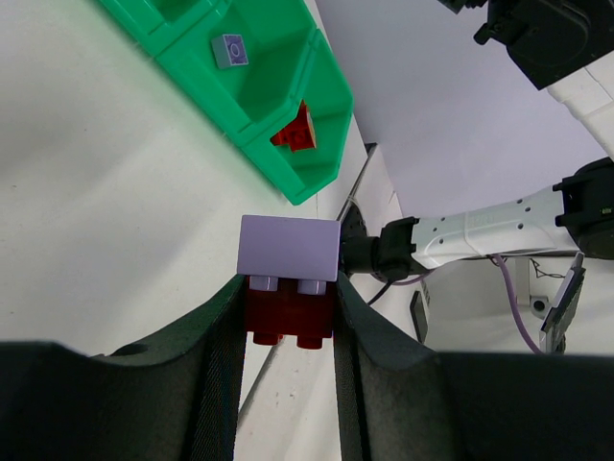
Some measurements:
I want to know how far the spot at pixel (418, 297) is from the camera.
About 102.3 centimeters.
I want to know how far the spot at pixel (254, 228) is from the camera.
About 11.9 centimeters.
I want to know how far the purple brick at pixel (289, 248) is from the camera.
About 11.9 centimeters.
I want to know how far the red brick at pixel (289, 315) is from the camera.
About 12.5 centimeters.
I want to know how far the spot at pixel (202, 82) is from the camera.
About 34.6 centimeters.
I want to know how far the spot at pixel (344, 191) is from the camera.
About 68.6 centimeters.
